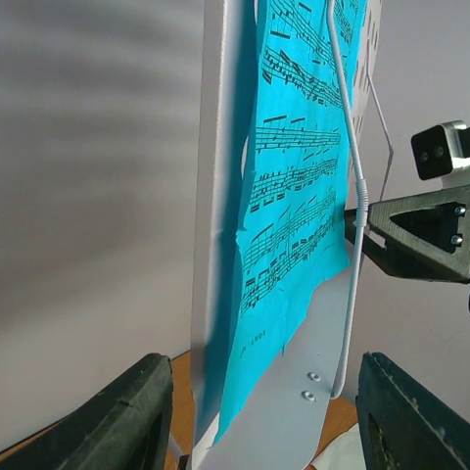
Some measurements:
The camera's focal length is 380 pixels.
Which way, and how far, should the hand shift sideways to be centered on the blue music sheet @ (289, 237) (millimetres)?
right 10 mm
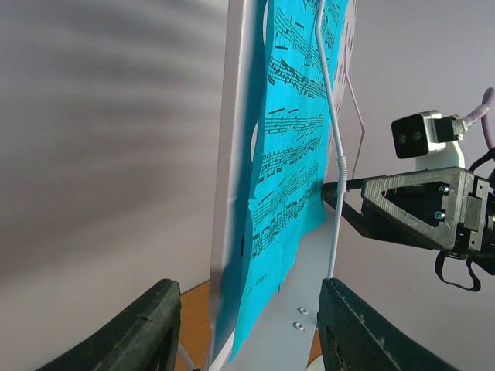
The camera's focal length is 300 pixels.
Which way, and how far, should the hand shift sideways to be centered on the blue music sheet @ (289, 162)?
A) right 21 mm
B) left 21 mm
A) right 21 mm
